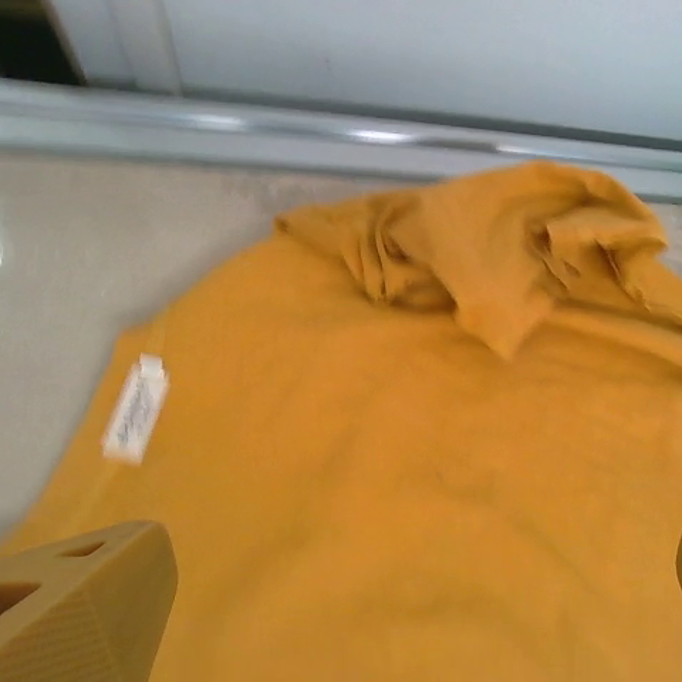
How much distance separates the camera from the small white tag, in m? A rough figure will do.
0.26

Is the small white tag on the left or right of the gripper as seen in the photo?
left

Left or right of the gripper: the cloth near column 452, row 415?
right

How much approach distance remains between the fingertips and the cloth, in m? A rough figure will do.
0.18

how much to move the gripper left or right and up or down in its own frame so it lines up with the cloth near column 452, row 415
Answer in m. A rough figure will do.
0.02 to the right; 0.09 down

